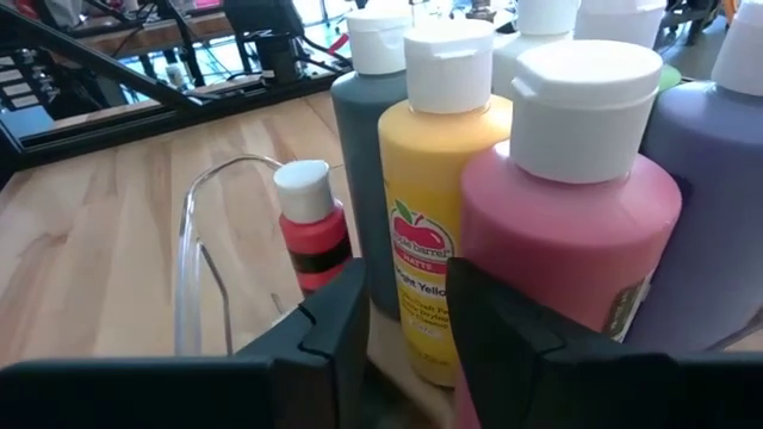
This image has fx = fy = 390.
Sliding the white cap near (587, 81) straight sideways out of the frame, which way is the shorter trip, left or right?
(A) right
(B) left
A
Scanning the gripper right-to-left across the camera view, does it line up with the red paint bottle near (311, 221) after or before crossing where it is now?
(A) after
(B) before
A
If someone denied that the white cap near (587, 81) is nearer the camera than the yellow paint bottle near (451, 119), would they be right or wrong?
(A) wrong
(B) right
A
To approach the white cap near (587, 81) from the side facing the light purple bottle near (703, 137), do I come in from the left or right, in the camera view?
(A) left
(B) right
B
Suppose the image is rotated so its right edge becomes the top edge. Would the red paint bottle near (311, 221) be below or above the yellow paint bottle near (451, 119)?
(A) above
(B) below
B
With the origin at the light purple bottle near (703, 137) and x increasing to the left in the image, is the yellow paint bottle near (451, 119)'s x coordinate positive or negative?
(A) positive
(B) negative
A
